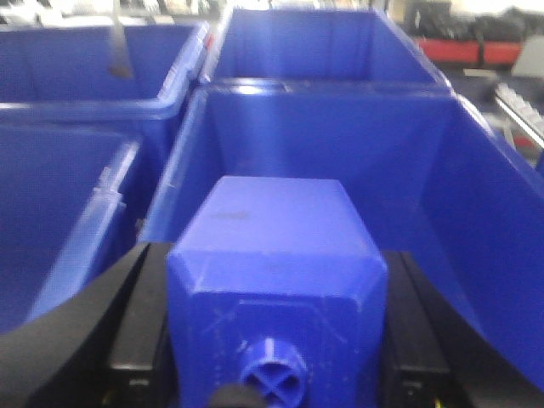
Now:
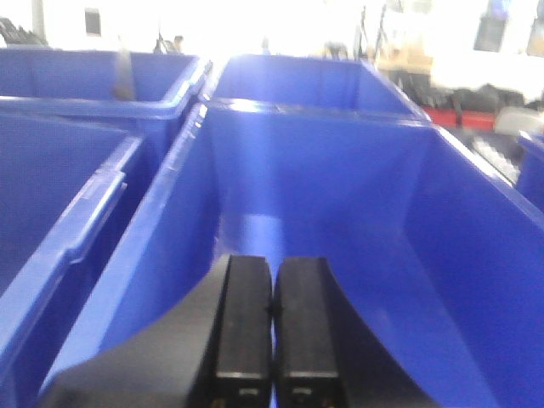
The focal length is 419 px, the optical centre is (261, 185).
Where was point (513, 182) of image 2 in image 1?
[540, 134]
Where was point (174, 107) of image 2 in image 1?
[172, 104]
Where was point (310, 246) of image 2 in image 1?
hidden
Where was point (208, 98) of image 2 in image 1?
[209, 78]
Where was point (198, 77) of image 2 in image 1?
[197, 56]
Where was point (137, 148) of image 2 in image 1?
[135, 155]
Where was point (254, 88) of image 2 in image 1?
[260, 49]
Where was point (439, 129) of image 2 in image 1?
[461, 100]
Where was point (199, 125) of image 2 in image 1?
[200, 118]
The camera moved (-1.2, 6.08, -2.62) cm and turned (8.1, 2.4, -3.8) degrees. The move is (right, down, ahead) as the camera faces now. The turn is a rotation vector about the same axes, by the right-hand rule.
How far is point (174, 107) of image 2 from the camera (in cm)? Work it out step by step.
Match in image 1: (172, 104)
Lens distortion: small
Corrected for the turn = (172, 104) rotated by (-8.1, -2.4, 3.8) degrees = (159, 157)
Parallax in y = 157 - 107 = 50 px
Pixels from centre = 157 - 185 = -28 px
Depth = (focal length × move down - pixels from centre × move ahead) / parallax = (419 × 6.08 - (-28) × (-2.62)) / 50 = (2547.52 - 73.36) / 50 = 2474.16 / 50 = 49.5 cm
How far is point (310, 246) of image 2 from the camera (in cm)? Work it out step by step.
Match in image 1: hidden, so can't triangulate
Depth ≈ 59.3 cm
